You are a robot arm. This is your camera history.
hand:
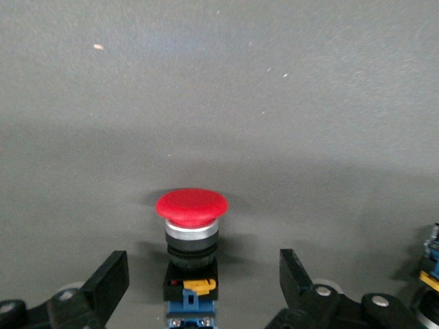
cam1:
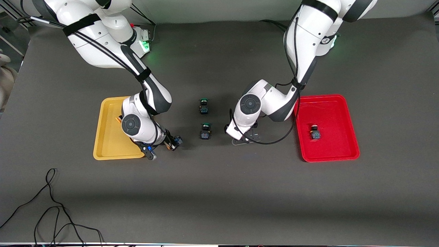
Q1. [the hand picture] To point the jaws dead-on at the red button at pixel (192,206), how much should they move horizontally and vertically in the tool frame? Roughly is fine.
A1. 0 in to the left and 2 in up in the gripper frame.

